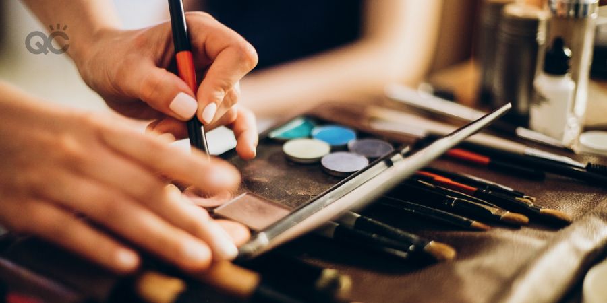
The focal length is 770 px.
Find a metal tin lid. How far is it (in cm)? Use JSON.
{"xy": [523, 20], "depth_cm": 64.5}
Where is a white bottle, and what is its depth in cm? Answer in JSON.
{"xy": [554, 96], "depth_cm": 59.9}
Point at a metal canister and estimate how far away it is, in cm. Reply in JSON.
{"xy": [518, 57], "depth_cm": 65.7}
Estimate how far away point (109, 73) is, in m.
0.549
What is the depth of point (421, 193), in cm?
50.4
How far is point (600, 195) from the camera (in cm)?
51.5
